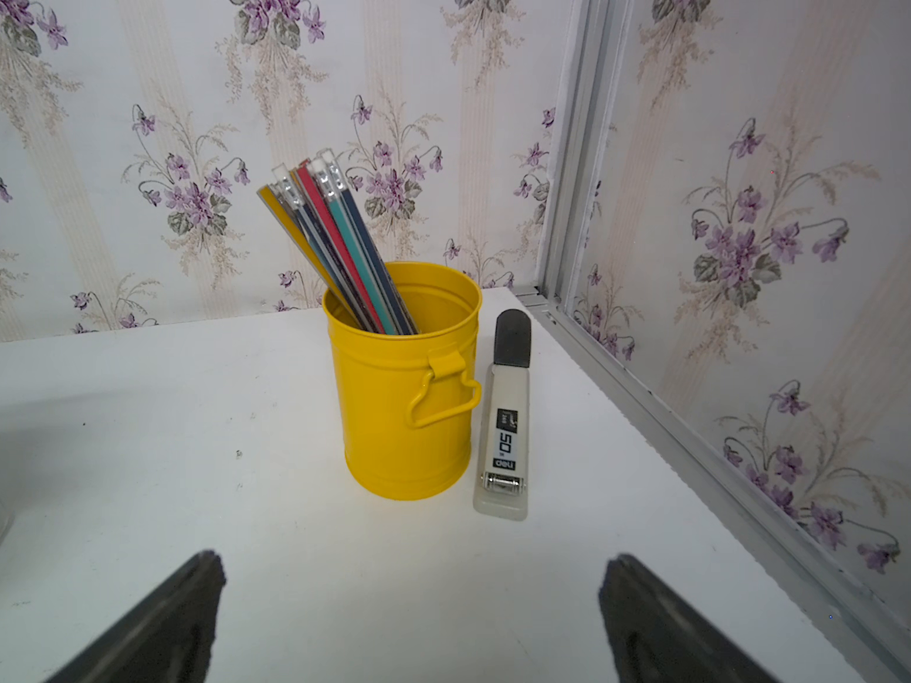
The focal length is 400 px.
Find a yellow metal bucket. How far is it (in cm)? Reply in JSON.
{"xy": [407, 379], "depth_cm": 21.1}
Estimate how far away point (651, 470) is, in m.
0.273
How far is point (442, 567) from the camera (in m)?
0.222
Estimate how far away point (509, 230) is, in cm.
53.7
